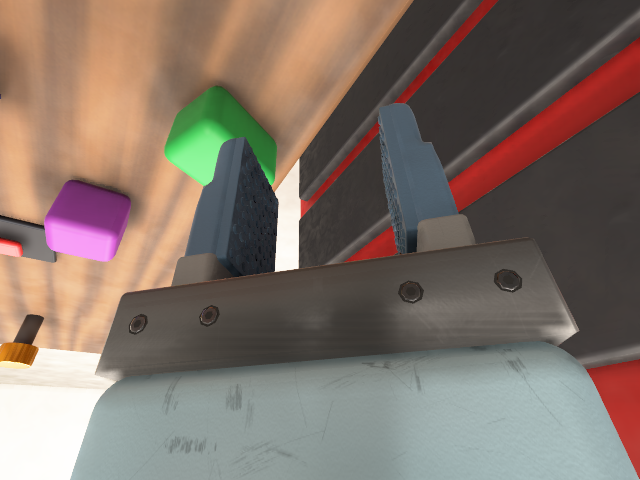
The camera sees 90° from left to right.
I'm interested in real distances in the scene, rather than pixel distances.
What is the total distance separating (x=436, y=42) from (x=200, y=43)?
601 mm

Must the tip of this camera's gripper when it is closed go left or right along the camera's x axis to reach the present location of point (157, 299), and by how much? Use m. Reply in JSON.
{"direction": "left", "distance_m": 0.039}

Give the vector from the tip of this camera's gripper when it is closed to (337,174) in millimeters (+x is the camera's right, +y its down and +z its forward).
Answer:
(47, -147, 741)

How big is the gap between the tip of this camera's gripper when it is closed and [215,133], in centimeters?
7.8

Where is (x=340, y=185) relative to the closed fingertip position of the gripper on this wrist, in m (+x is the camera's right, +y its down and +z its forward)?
(0.049, -0.100, 0.643)

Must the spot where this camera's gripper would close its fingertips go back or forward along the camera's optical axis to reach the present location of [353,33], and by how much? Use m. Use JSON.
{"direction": "forward", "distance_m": 0.047}

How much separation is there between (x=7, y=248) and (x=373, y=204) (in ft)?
1.717

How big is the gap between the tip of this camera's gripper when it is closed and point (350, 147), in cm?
73.3

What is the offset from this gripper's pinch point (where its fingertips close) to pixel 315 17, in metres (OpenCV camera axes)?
(-0.003, -0.085, 0.040)

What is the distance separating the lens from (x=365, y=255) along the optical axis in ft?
2.146

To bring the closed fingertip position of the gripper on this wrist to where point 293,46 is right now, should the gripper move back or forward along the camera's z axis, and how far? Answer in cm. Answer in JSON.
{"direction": "forward", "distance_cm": 5.1}

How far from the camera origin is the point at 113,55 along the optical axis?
0.180 meters

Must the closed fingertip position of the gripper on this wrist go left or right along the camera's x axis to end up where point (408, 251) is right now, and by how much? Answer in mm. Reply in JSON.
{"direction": "right", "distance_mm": 24}

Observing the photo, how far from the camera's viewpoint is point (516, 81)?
423 mm

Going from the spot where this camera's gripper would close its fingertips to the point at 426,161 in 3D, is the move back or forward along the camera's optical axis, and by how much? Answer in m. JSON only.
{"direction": "back", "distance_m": 0.039}

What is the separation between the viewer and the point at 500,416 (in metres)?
0.048

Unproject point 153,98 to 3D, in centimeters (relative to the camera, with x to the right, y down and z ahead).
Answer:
(-10.5, -9.0, 20.2)

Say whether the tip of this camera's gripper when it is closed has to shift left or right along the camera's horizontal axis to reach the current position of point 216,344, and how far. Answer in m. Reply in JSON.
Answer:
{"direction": "left", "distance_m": 0.022}

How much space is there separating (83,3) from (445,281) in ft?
0.701

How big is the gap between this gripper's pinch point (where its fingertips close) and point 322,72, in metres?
0.094
